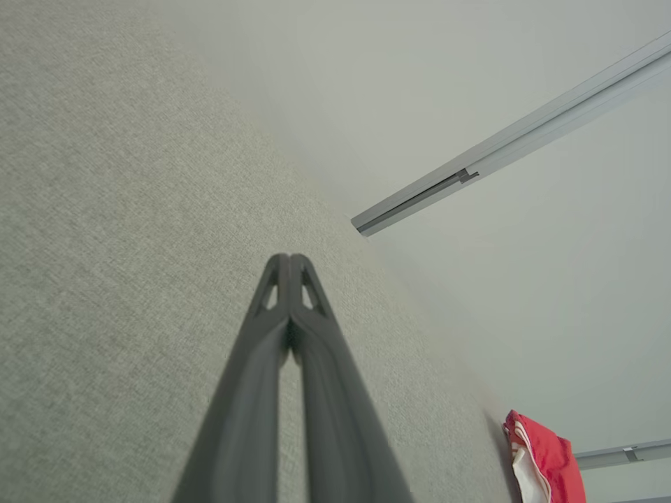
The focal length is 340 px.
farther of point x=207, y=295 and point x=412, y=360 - point x=412, y=360
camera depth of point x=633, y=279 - 78.0 cm
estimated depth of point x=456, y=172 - 69.0 cm
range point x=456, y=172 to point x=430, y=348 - 38.5 cm
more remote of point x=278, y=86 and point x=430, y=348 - point x=278, y=86
